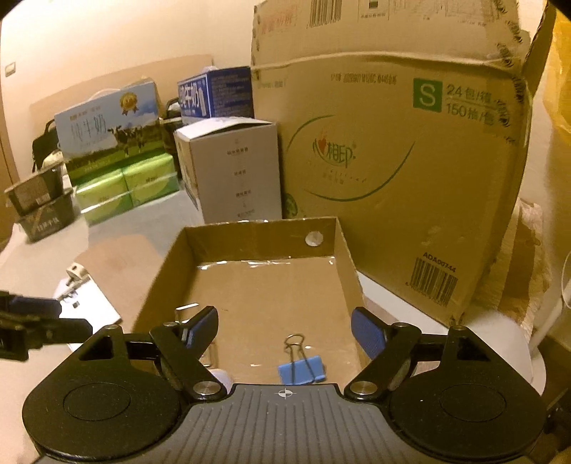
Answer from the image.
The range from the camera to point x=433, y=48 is 153 mm.
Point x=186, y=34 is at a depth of 1311 mm.
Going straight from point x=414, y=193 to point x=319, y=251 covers 169 mm.
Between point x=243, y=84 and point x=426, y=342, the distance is 503 mm.
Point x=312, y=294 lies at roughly 328 mm from the camera.
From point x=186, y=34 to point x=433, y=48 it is 1916 mm.
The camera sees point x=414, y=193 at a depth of 241 mm.
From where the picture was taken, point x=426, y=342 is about 79 mm away.
